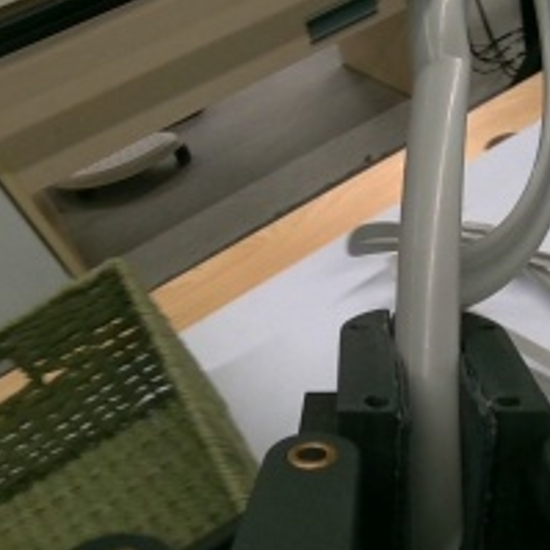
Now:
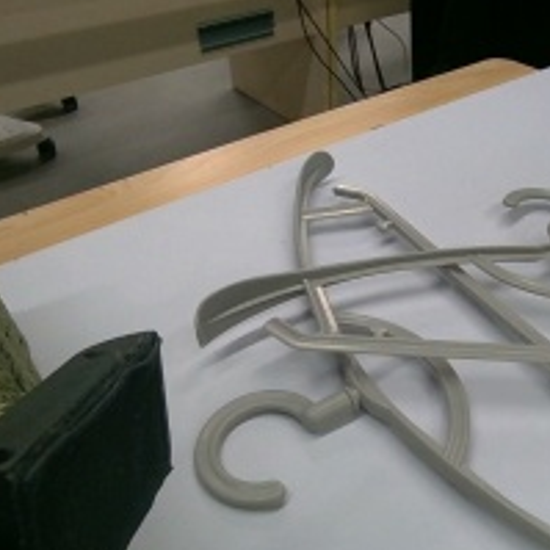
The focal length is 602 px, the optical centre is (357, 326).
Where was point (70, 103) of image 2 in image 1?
[199, 112]
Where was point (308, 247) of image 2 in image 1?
hidden
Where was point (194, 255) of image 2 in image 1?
[346, 303]
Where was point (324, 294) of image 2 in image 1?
hidden
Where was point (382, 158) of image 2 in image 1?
[505, 179]
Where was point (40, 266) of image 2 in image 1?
[222, 324]
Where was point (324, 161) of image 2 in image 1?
hidden
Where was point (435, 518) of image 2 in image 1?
out of view
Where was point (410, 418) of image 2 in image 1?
out of view
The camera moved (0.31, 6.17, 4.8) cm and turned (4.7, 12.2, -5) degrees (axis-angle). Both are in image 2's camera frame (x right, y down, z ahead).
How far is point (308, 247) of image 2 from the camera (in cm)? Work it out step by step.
Match in image 1: hidden, so can't triangulate
Estimated depth ≈ 39.5 cm
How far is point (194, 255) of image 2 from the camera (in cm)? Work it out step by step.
Match in image 1: (346, 303)
Lens distortion: small
Corrected for the turn = (346, 303) rotated by (-4.7, -12.2, 5) degrees = (215, 346)
Shift in y = 346 − 255 = 91 px
Pixels from centre = 346 − 326 = 20 px
Depth = (focal length × move down − pixels from centre × move ahead) / shift = (602 × 6.17 − 20 × 4.8) / 91 = (3714.34 − 96) / 91 = 3618.34 / 91 = 39.8 cm
